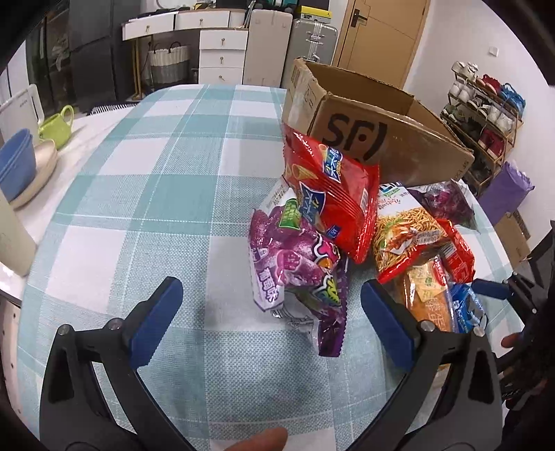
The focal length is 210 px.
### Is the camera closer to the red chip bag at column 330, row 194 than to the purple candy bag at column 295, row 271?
no

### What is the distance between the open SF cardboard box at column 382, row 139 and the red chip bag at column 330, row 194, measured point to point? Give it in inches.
4.0 inches

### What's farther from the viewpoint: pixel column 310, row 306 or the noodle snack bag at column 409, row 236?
the noodle snack bag at column 409, row 236

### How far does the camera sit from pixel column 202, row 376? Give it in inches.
4.8 inches

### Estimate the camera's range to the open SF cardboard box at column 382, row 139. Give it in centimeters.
19.4 centimeters

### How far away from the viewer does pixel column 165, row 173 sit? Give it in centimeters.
25.3 centimeters

